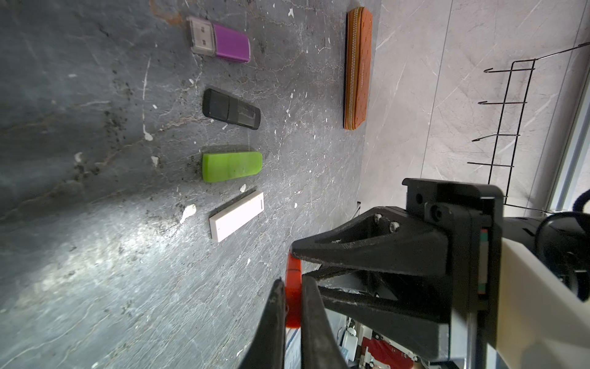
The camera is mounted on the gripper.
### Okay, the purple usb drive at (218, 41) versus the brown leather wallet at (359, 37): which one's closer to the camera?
purple usb drive

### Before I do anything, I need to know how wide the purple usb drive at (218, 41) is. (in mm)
18

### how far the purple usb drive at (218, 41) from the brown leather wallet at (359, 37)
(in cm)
30.7

